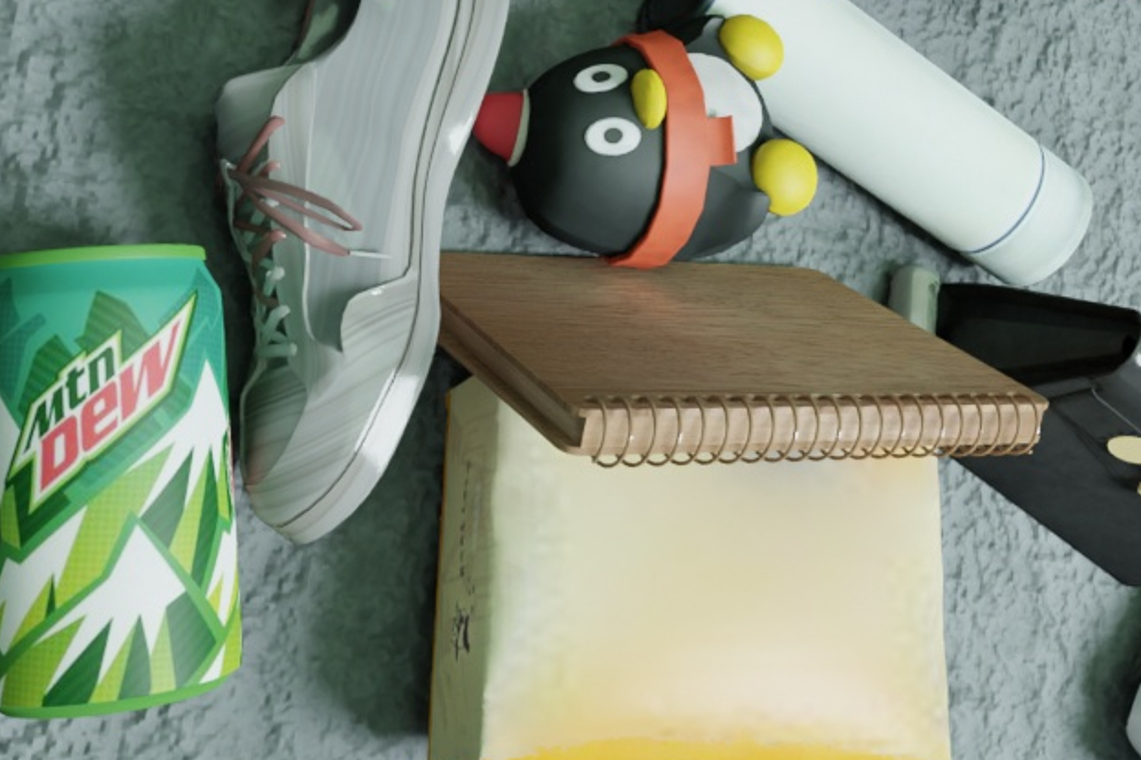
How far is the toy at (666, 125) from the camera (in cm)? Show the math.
Edges: (472, 139), (783, 49)
Actual span ≈ 13.0 cm
Span in pixels = √((783 − 472)² + (139 − 49)²) = 324 px
Focal length ≈ 1680 px
Distance = focal length × actual span ÷ span in pixels = 1680 × 13.0 ÷ 324 = 67.4 cm
